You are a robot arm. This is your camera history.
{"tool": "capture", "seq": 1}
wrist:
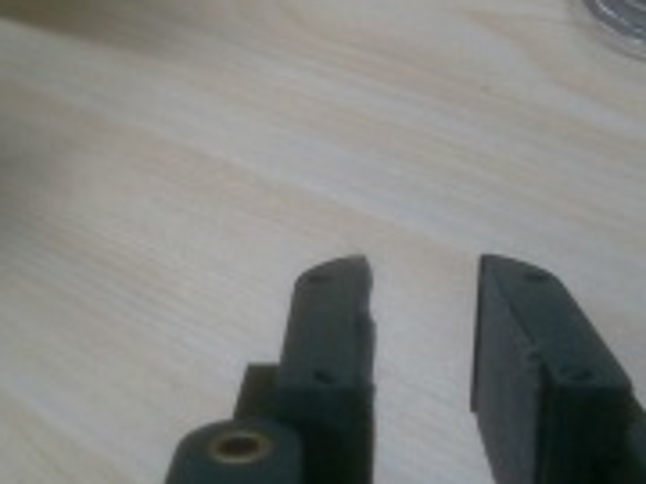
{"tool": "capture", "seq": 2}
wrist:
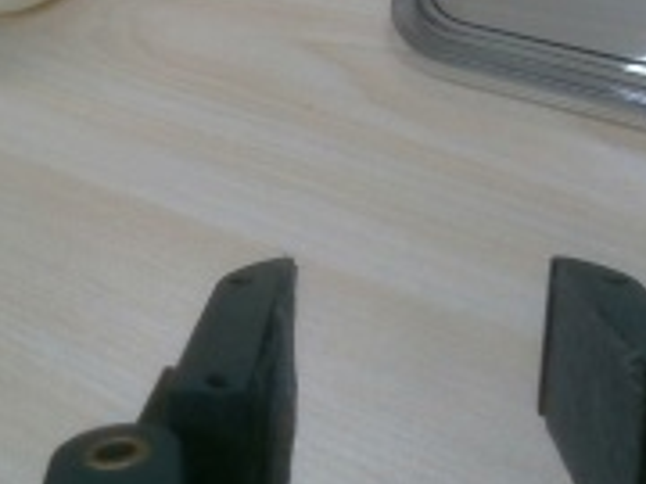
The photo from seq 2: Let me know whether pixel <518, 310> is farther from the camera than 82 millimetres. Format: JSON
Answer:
{"value": true}
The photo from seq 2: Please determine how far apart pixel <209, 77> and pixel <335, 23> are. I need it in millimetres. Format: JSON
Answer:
{"value_mm": 41}
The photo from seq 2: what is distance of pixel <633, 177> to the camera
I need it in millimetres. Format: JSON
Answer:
{"value_mm": 177}
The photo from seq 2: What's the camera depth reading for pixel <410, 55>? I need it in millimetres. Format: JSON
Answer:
{"value_mm": 221}
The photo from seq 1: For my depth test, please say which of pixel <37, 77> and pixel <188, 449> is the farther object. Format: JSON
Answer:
{"value": "pixel <37, 77>"}
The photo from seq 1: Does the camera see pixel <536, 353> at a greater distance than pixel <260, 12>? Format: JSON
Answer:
{"value": false}
